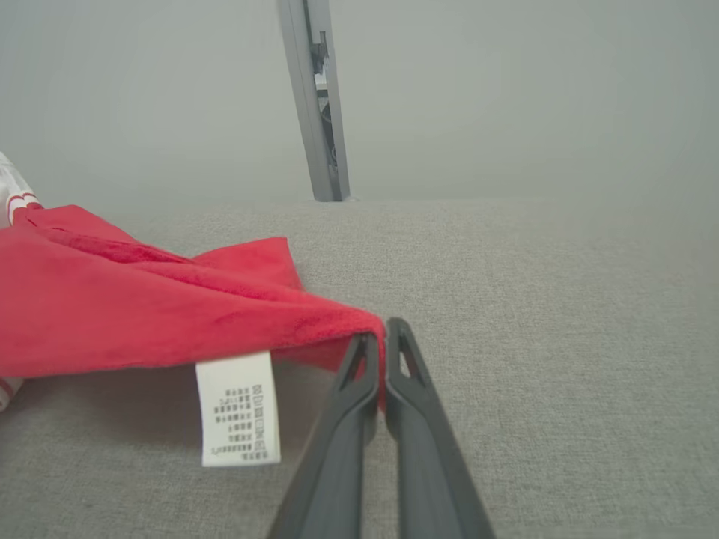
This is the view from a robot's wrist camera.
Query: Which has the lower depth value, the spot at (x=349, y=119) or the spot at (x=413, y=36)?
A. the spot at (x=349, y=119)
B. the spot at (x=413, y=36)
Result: B
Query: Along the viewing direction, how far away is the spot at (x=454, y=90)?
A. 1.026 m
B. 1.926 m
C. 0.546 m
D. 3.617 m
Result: C
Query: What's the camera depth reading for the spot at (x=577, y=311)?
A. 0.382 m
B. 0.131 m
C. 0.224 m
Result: C
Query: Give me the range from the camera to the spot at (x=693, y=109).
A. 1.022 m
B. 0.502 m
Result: B
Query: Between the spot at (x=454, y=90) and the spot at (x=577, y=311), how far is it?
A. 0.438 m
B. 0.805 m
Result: A
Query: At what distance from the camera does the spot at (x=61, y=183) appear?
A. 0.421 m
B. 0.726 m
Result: B
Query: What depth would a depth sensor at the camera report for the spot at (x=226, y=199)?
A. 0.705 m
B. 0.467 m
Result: A
